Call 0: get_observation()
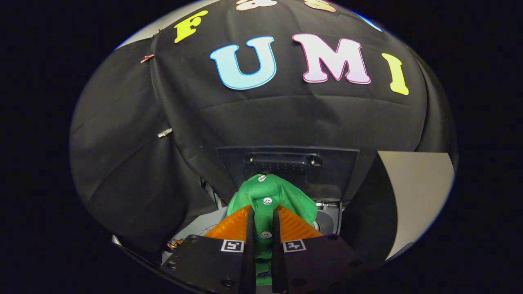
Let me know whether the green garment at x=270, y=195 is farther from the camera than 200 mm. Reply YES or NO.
NO
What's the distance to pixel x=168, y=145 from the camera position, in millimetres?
780 mm
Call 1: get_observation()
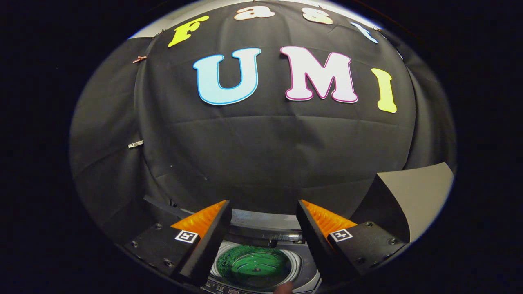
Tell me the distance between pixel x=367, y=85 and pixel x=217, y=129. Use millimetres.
781 mm
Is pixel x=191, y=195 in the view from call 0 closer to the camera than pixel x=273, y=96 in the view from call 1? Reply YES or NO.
NO
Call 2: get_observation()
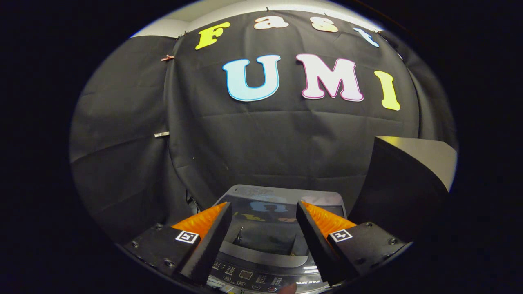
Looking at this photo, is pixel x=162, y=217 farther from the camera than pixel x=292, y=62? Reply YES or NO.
YES
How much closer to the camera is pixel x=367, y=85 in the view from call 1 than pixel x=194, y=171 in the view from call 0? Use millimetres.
553 mm
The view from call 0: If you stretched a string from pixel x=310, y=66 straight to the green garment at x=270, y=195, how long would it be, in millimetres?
613 mm
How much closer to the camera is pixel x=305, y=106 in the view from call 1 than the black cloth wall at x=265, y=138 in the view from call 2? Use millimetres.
176 mm
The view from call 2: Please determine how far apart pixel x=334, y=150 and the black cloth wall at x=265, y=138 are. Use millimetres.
370 mm
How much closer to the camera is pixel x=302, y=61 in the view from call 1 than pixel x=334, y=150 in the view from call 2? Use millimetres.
204 mm
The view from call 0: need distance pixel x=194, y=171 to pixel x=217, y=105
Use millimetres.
665 mm
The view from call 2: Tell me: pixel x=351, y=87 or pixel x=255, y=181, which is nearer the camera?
pixel x=351, y=87
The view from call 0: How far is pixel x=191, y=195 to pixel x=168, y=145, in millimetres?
621 mm
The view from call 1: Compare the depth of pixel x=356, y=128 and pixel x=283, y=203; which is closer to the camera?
pixel x=356, y=128
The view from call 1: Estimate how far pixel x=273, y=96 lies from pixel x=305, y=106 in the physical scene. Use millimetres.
140 mm
